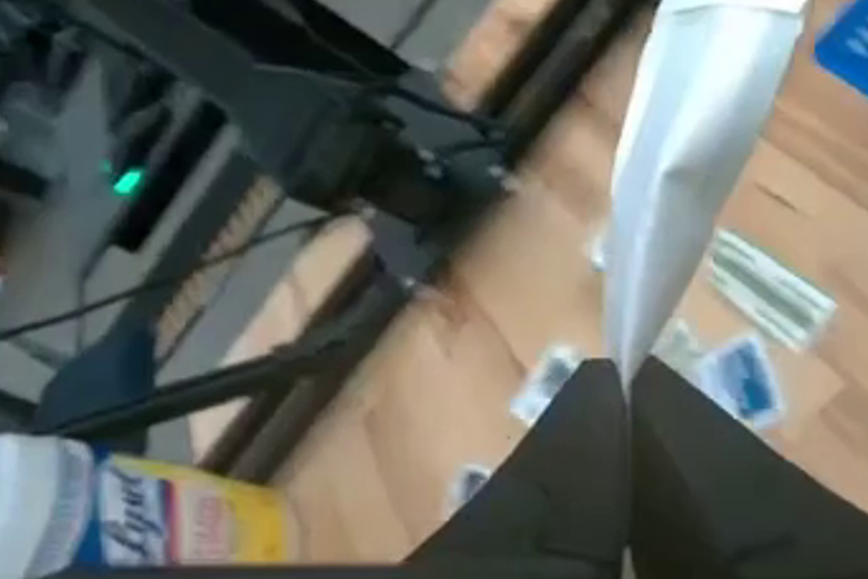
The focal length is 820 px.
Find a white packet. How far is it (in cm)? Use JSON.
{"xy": [625, 341], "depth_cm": 10.1}
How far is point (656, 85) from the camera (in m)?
0.106
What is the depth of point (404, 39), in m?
2.674
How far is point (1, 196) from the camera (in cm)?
475.0
